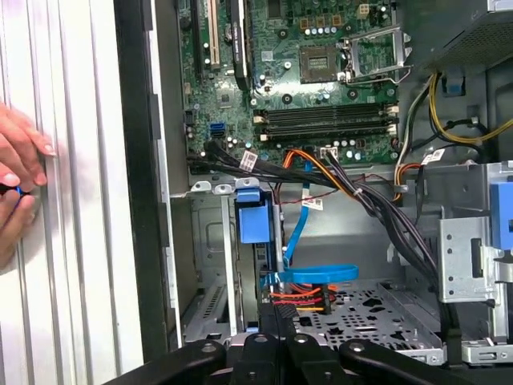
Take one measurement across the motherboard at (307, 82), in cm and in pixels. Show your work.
True size ≈ 24.3 cm
Edges: (183, 82), (394, 82)
Size in the image = 394 − 183 = 211 px
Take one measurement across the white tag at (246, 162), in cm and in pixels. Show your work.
True size ≈ 1.9 cm
Edges: (244, 170), (251, 152)
Size in the image = √((251 − 244)² + (170 − 152)²) = 19 px
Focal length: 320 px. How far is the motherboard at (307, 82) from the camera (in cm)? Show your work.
Depth = focal length × true size ÷ size in the image = 320 × 24.3 ÷ 211 = 36.9 cm
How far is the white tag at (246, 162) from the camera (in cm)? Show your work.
Depth = focal length × true size ÷ size in the image = 320 × 1.9 ÷ 19 = 32.0 cm
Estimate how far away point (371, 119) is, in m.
0.359
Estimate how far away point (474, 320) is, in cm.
23.8
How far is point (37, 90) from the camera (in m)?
0.400
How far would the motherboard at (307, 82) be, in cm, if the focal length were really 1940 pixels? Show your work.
Depth = focal length × true size ÷ size in the image = 1940 × 24.3 ÷ 211 = 223.4 cm
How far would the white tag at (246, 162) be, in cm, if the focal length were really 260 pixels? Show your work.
Depth = focal length × true size ÷ size in the image = 260 × 1.9 ÷ 19 = 26.0 cm
